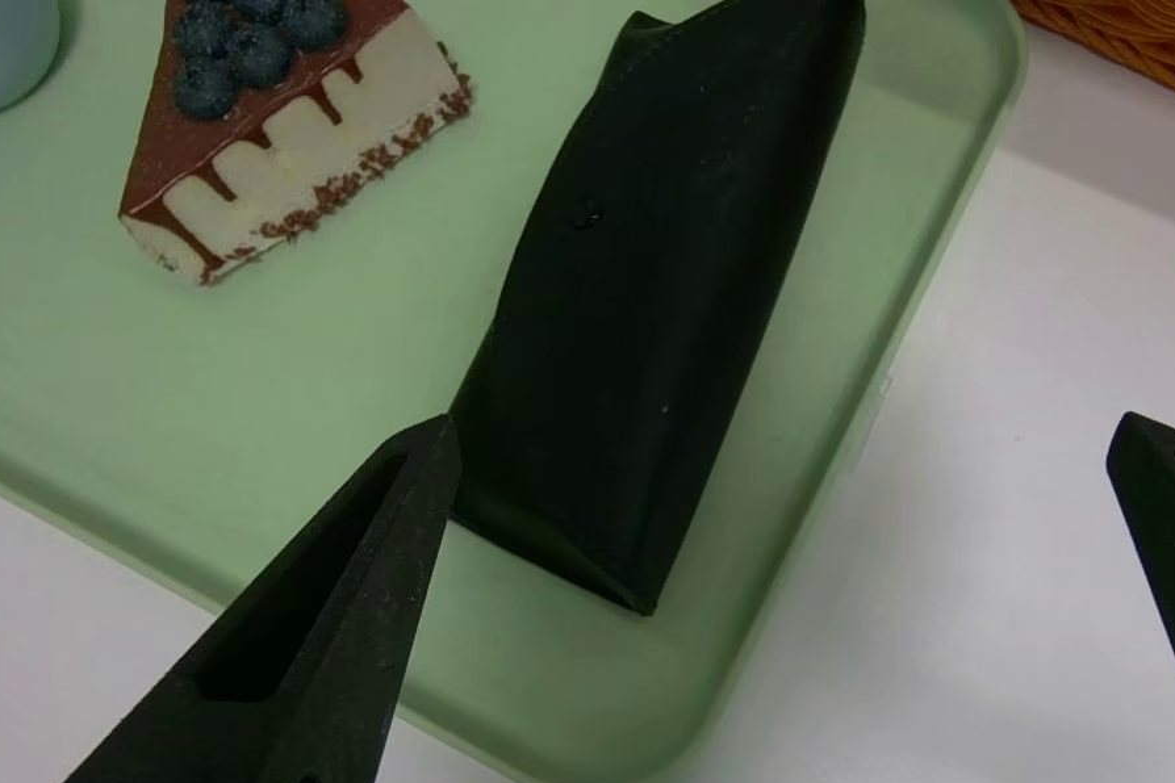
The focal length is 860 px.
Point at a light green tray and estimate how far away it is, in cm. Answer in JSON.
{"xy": [166, 409], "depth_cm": 24.0}
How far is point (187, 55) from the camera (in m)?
0.212
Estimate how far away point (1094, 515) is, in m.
0.233
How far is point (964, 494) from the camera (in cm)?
23.5
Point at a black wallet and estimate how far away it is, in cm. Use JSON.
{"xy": [610, 369], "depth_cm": 20.2}
